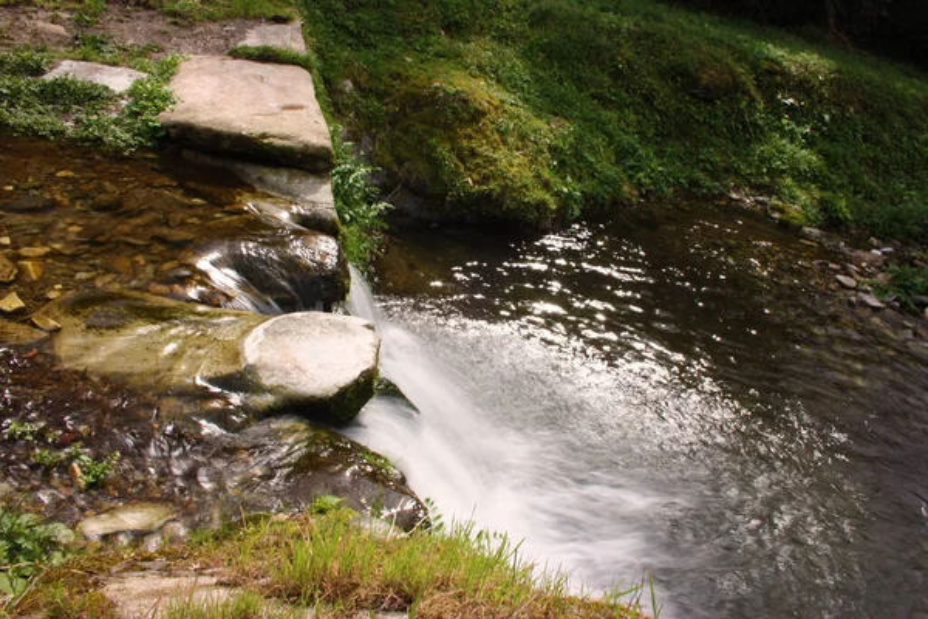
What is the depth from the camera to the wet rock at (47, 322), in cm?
379.9
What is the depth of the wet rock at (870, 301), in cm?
851.6
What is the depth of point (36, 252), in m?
4.398
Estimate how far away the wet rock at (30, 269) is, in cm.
423.0
